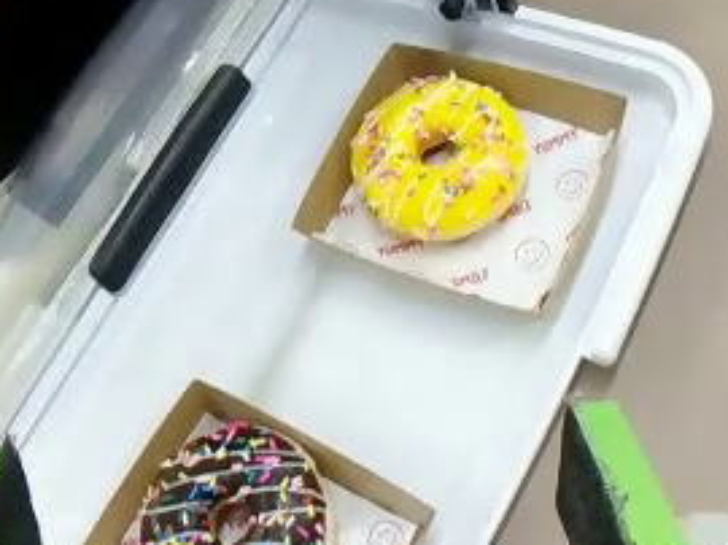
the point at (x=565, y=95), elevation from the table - 28 millimetres
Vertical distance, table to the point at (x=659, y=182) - 26 millimetres
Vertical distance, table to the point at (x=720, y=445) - 0 millimetres
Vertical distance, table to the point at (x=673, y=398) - 0 millimetres
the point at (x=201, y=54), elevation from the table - 184 millimetres
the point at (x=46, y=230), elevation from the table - 178 millimetres
